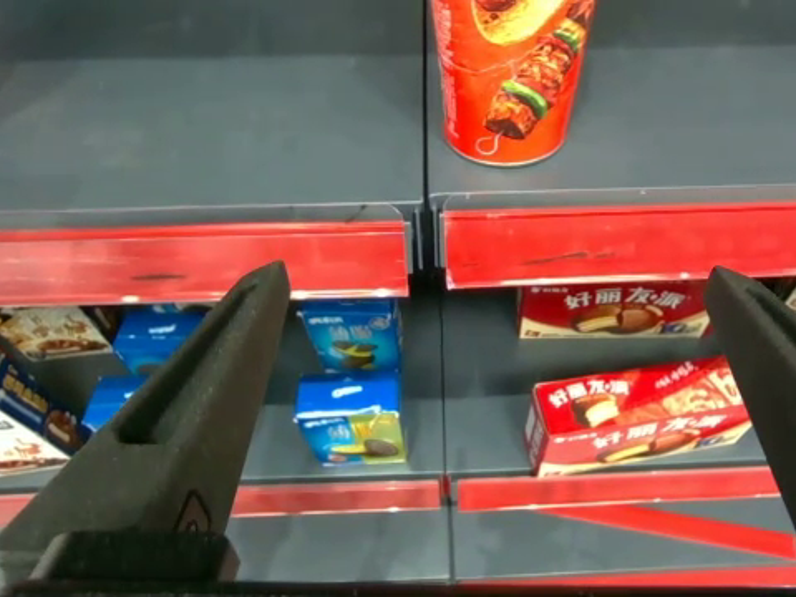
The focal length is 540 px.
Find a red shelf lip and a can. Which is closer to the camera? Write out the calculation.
Red shelf lip: pixel (145, 264), depth ~ 27.4 cm
Can: pixel (509, 40), depth ~ 23.8 cm
Comparison: 23.8 < 27.4
Closer to the camera: can
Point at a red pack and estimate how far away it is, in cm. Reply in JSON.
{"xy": [609, 420], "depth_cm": 51.9}
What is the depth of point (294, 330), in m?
0.685
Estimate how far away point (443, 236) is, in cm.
28.1
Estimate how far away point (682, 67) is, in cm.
34.9
